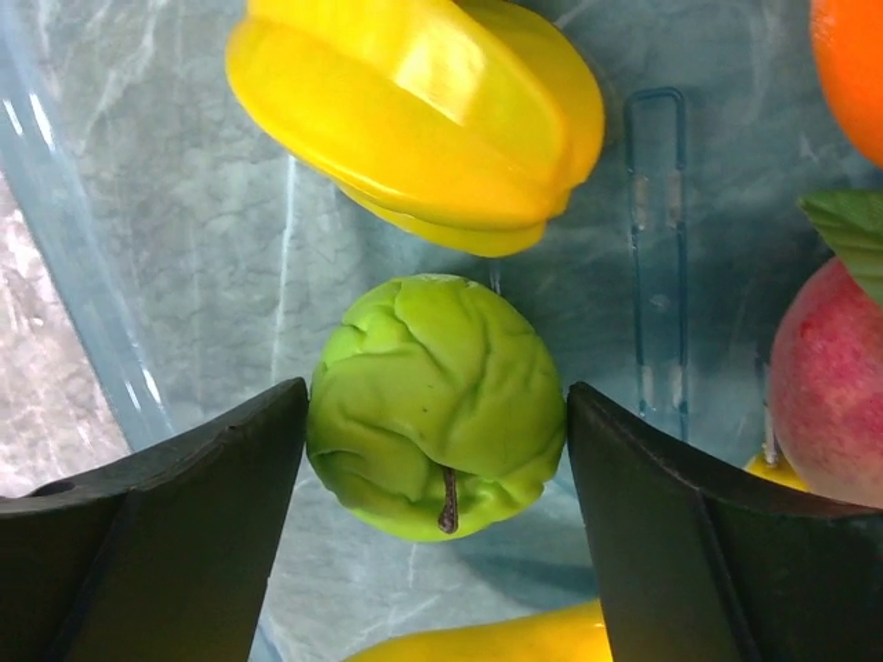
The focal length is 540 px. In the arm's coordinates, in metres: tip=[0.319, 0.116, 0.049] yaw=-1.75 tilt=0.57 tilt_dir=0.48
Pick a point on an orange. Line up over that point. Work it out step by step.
Orange: at (845, 26)
Spot straight below the gripper: (432, 395)
Offset right in the image ≈ 0.074 m
Offset up in the image ≈ 0.087 m
Image right, in the arm's axes = (cos(yaw), sin(yaw)) = (cos(-1.75), sin(-1.75)) = (-0.178, -0.984)
Image up, in the arm's axes = (-sin(yaw), cos(yaw)) = (0.984, -0.178)
Move = offset right × image right + offset up × image up = 0.074 × (-0.178, -0.984) + 0.087 × (0.984, -0.178) = (0.072, -0.088) m
Target = tip + move = (0.319, 0.116) + (0.072, -0.088) = (0.391, 0.028) m
Distance to move = √(0.072² + (-0.088)²) = 0.114 m
Lined up before moving (within 0.02 m)? 0.114 ≥ 0.02, so no
